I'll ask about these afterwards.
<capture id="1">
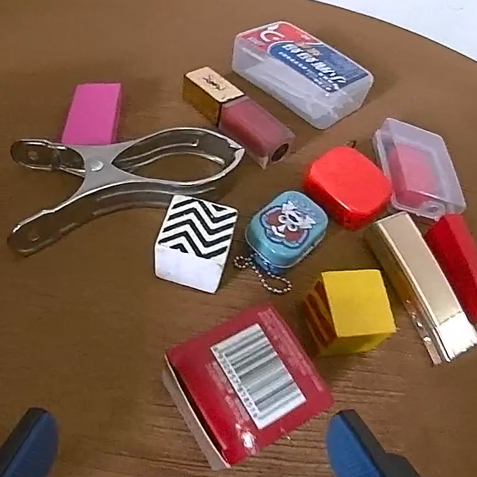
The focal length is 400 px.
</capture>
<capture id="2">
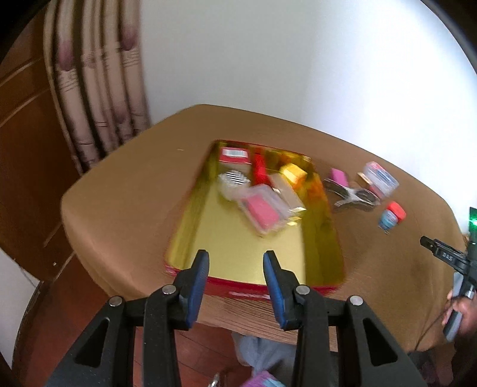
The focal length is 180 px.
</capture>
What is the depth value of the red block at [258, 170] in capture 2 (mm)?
Its depth is about 291 millimetres.
